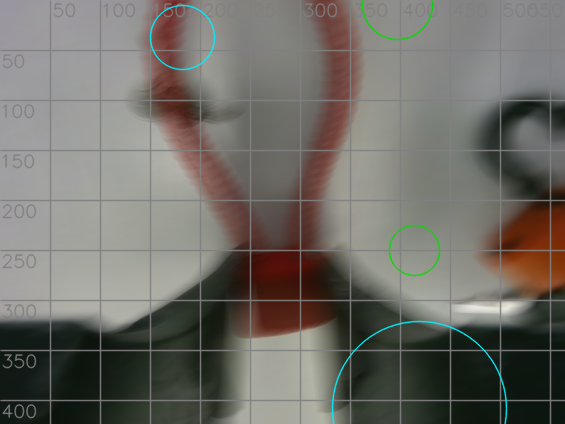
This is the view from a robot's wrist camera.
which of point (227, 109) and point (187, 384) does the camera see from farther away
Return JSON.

{"result": "point (227, 109)"}

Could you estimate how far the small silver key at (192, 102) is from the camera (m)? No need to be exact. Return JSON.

{"result_m": 0.12}

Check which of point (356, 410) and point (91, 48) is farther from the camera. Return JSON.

{"result": "point (91, 48)"}

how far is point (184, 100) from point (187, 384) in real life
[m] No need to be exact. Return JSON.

{"result_m": 0.09}

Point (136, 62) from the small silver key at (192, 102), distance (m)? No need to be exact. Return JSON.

{"result_m": 0.02}

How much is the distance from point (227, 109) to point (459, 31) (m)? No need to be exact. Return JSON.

{"result_m": 0.09}

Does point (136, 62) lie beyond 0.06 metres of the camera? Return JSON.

{"result": true}

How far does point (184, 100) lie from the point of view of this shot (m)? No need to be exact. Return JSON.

{"result_m": 0.12}

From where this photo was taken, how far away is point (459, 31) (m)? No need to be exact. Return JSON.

{"result_m": 0.12}

